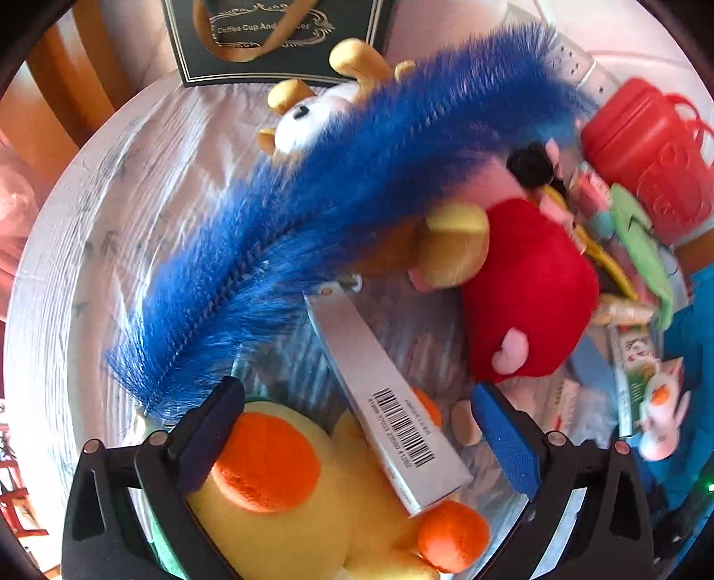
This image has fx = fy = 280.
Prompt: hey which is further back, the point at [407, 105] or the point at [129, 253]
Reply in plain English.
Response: Ranking the point at [407, 105] and the point at [129, 253] by depth, the farther comes out as the point at [129, 253].

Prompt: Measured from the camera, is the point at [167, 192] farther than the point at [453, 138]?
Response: yes

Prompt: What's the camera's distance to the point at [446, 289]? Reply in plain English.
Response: The scene depth at the point at [446, 289] is 211 mm.

